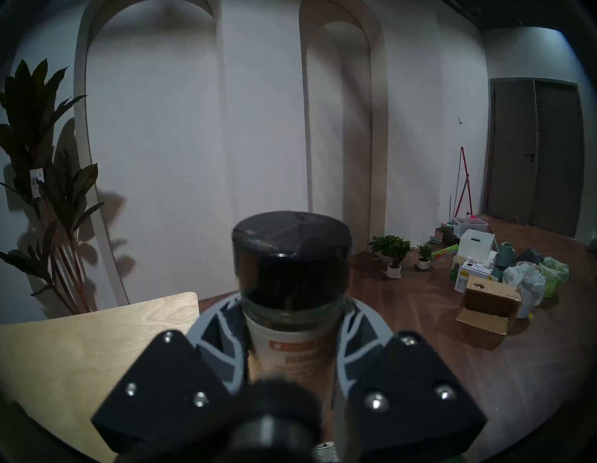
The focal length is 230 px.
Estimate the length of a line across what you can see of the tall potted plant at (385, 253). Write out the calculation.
Actual size ≈ 28.9 cm
Endpoints: (370, 248), (402, 260)
Apparent size = √((402 − 370)² + (260 − 248)²) = 34 px
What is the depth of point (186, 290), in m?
1.552
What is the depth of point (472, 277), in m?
1.241
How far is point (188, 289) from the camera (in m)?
1.556
